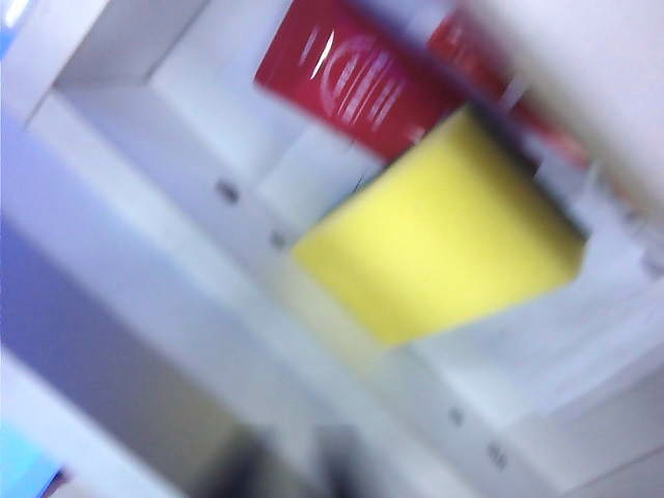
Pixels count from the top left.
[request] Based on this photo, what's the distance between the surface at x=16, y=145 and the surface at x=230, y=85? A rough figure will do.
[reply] about 9 centimeters
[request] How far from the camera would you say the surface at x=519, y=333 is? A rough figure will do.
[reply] about 24 centimeters
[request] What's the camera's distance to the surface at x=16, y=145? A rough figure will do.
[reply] about 16 centimeters
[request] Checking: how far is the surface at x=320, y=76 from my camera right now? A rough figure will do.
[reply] about 20 centimeters
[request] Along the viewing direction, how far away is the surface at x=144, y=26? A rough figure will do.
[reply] about 18 centimeters
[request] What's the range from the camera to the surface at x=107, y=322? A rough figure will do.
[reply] about 15 centimeters
